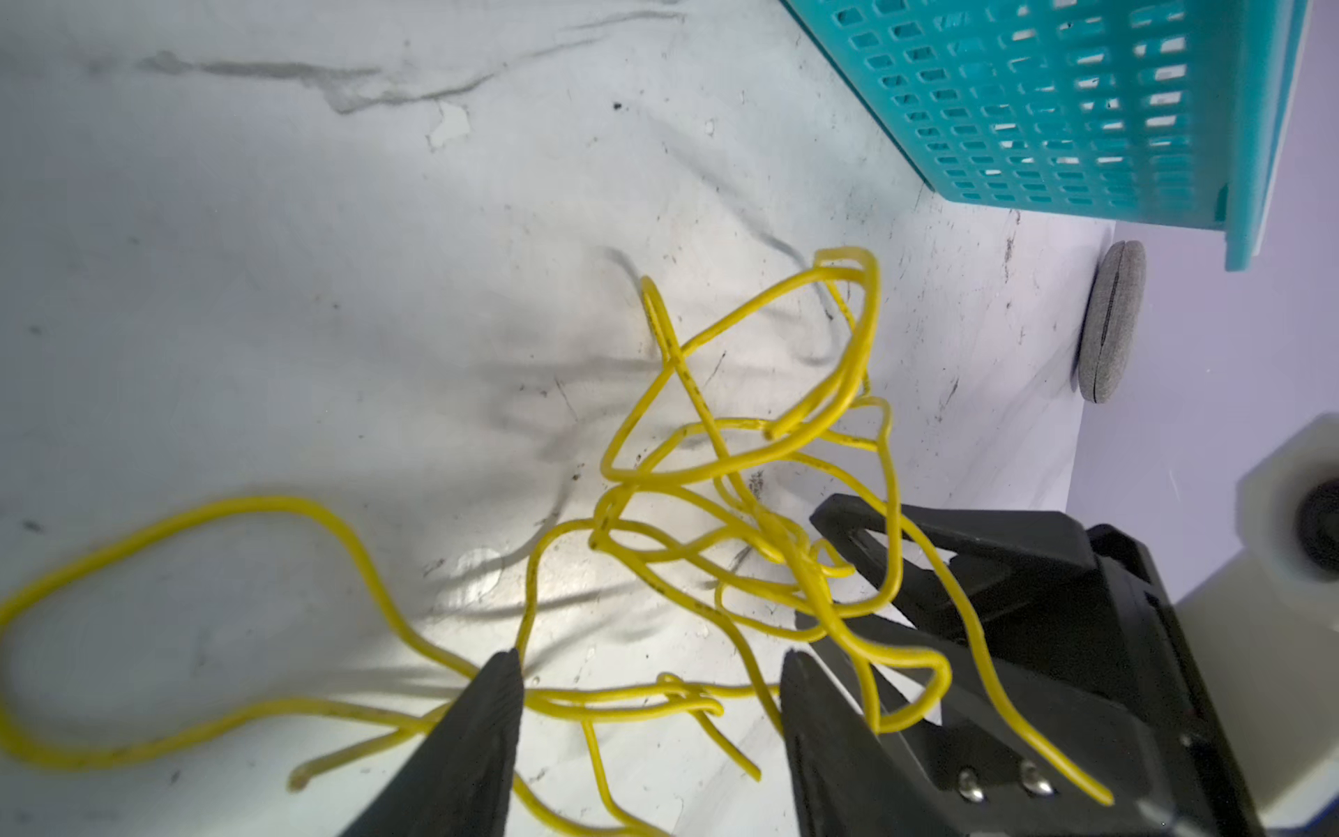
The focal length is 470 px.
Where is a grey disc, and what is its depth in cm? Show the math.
Pixel: (1118, 289)
Edges: (1092, 401), (1128, 241)
Apparent size = √((1128 − 1092)² + (401 − 241)²) = 164 px
True size ≈ 15.6 cm
Distance from the camera = focal length × true size ÷ apparent size = 470 × 15.6 ÷ 164 = 44.7 cm
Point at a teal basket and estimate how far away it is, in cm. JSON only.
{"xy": [1104, 109], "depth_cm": 13.4}
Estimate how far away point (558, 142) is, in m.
0.111
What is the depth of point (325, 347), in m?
0.089
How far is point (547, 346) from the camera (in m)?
0.116
